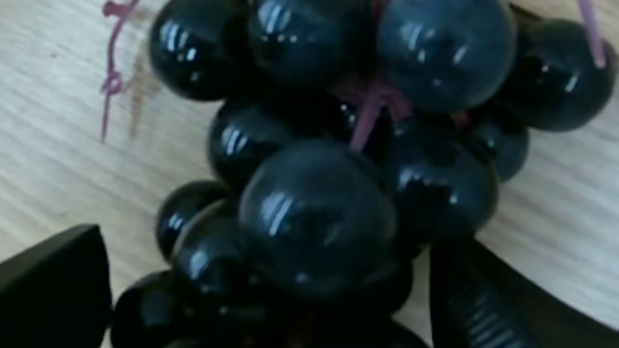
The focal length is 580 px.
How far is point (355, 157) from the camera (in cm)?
8.0
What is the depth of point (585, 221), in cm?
12.6
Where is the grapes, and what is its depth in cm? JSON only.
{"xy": [331, 165], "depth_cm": 7.7}
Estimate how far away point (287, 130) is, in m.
0.099
